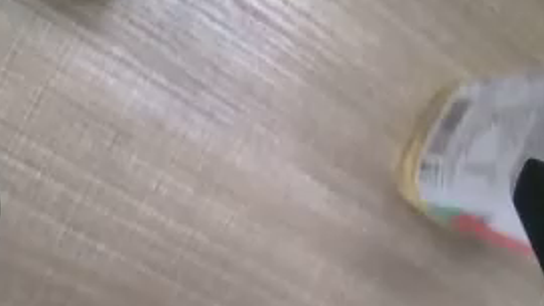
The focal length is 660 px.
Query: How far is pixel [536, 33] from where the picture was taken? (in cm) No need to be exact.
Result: about 31cm
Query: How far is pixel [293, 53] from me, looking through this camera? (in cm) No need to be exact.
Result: about 27cm
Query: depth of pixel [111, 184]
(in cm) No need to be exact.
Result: about 25cm
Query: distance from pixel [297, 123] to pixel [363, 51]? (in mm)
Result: about 41mm
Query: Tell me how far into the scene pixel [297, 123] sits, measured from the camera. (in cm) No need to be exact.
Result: about 27cm
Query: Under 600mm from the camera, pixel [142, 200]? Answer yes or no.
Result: yes
